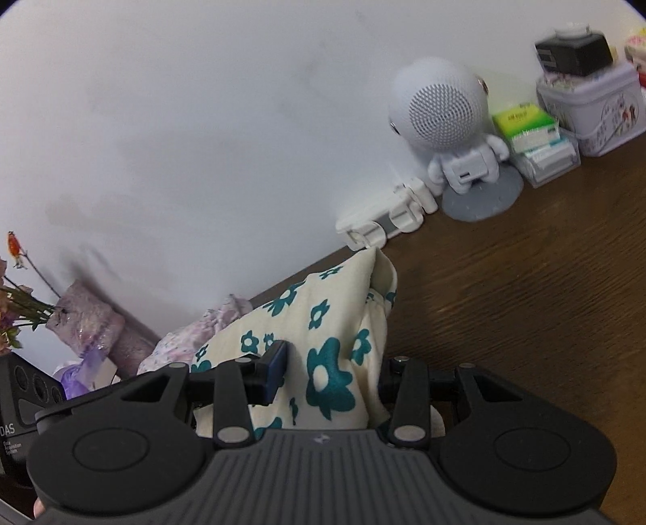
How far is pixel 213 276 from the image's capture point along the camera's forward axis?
42.1 centimetres

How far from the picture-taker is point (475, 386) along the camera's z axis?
7.3 centimetres

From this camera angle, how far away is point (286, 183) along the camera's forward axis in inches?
12.29

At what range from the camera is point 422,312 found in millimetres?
203

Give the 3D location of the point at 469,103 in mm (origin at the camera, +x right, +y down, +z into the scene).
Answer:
(102, -119, 168)

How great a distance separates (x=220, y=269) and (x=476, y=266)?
0.332 m

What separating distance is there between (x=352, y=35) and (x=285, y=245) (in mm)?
250

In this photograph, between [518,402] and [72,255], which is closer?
[518,402]

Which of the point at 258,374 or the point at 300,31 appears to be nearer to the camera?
the point at 258,374

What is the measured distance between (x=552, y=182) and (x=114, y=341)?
688 millimetres

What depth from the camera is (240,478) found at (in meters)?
0.043

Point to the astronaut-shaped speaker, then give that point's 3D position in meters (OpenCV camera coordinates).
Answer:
(444, 120), at (0.086, -0.109, 0.182)

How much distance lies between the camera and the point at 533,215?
0.600 ft

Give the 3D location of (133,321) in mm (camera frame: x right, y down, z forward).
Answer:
(-402, 100, 546)

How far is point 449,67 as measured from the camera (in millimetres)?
163

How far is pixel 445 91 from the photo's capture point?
0.166m

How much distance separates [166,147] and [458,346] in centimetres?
34.9

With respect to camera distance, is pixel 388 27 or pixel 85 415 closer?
pixel 85 415
